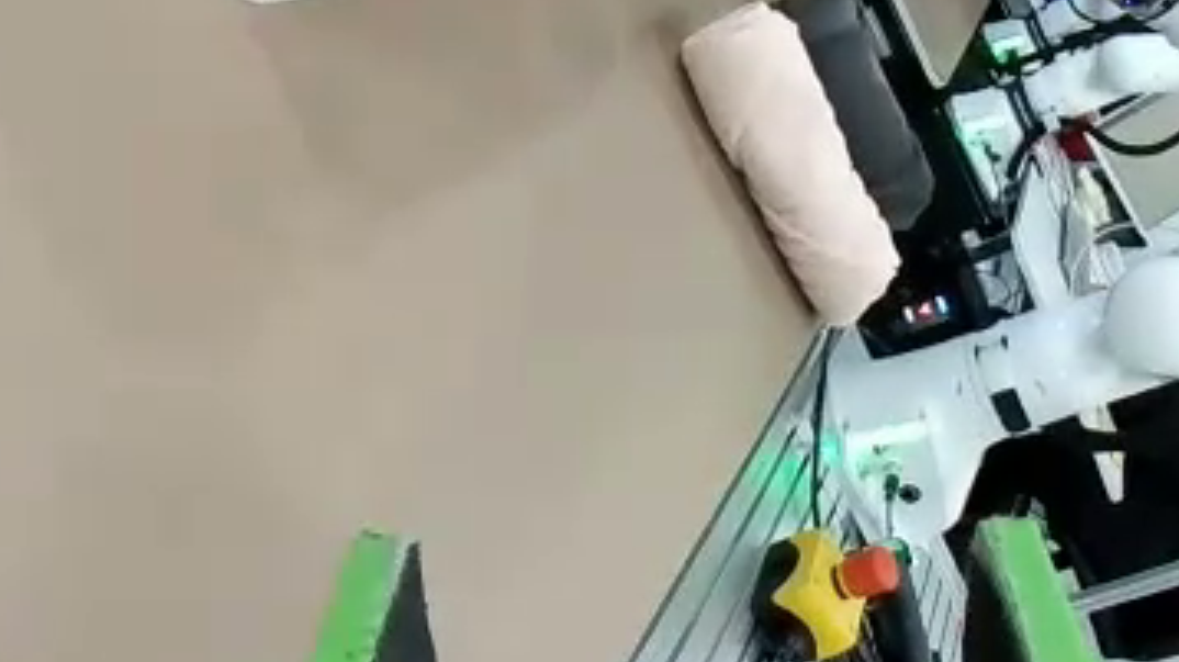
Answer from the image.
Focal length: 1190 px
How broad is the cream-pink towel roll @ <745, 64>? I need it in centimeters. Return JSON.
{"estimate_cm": 6.9}
